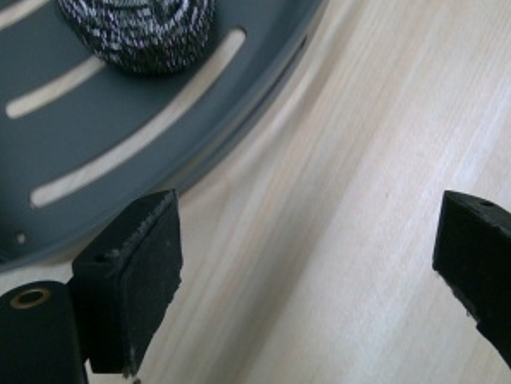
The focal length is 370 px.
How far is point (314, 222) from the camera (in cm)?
16.3
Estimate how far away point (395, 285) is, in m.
0.162
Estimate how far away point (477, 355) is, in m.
0.161
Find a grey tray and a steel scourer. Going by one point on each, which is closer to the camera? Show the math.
Grey tray: at (42, 156), depth ~ 15.9 cm
Steel scourer: at (138, 23), depth ~ 13.0 cm
Depths: 13.0 < 15.9
Answer: steel scourer
